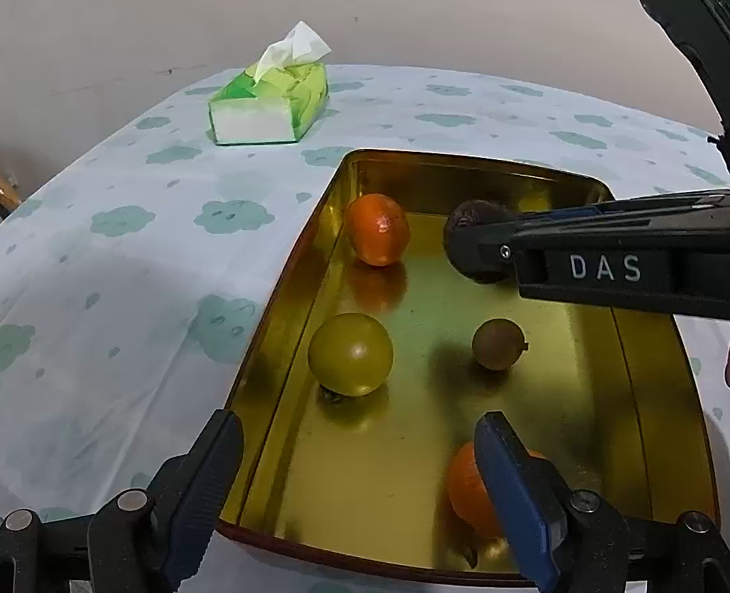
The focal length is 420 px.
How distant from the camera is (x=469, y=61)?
758 millimetres

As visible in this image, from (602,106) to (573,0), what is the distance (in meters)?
0.305

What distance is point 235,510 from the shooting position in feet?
0.469

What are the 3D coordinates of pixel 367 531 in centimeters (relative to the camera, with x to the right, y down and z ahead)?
(0.1, 9.1, 14.4)

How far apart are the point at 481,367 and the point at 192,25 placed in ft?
3.473

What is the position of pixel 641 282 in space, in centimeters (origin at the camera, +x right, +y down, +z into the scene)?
(6.3, -0.3, 8.1)

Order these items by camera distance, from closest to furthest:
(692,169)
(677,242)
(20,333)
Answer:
(677,242)
(20,333)
(692,169)

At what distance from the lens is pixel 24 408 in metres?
0.177

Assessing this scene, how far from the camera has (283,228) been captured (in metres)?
0.288

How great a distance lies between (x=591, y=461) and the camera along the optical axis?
0.519 feet

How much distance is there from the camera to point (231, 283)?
9.77 inches

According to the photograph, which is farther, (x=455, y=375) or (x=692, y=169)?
(x=692, y=169)

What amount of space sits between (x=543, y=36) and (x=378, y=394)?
2.730ft

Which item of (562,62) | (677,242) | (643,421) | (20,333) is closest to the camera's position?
(677,242)

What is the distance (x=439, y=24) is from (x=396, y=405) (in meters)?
0.823

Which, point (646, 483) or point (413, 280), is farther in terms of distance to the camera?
point (413, 280)

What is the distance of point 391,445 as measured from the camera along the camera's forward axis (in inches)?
6.73

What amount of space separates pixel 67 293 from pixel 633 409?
14.22 inches

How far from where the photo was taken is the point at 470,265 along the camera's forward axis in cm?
17.4

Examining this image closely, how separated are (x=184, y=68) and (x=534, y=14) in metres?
0.849

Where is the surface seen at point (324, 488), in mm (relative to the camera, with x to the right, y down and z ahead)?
(-16, 78, 157)

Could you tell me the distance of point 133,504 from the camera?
68 millimetres

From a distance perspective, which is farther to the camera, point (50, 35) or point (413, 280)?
point (50, 35)
